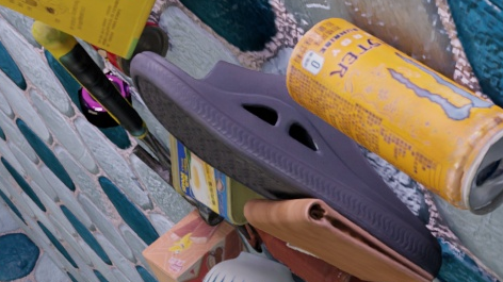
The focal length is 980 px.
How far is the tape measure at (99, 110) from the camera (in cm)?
107.2
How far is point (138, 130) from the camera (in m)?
0.972
